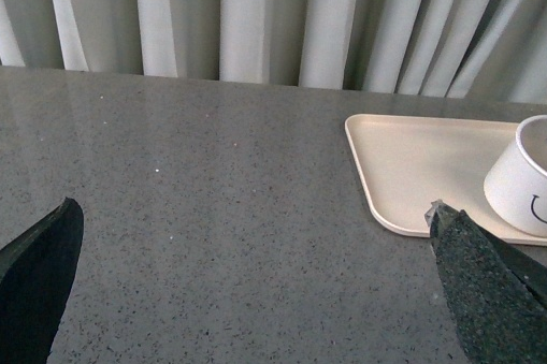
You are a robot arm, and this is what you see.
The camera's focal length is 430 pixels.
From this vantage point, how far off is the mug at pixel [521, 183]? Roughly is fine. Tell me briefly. About 40 centimeters from the camera.
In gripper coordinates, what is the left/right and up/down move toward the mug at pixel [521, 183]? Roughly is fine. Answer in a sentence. Shift 28 centimeters to the right and 18 centimeters down.
